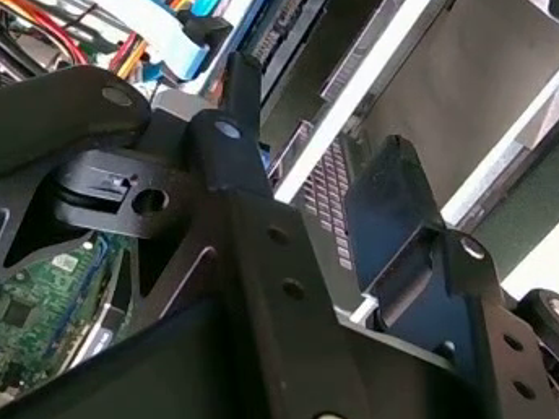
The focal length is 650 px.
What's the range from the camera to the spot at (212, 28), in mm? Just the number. 133
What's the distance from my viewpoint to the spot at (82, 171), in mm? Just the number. 103
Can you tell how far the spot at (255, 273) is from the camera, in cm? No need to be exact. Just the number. 8
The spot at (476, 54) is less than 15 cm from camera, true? no
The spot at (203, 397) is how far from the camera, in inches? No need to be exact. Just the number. 3
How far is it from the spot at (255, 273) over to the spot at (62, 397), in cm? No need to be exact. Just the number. 3
